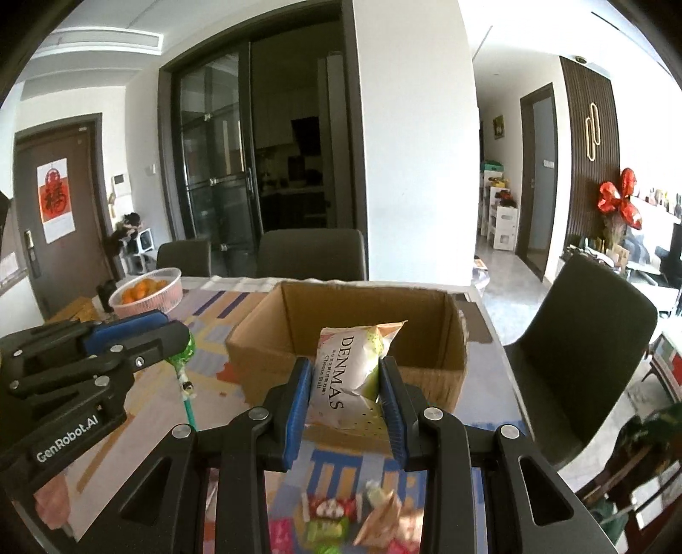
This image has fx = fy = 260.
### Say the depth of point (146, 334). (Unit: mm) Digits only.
99

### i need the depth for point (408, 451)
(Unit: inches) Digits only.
2.4

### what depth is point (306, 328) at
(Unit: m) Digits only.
0.388

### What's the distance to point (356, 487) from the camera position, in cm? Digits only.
23.3

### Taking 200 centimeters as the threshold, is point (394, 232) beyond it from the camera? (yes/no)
No.

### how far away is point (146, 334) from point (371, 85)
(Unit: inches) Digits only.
56.5

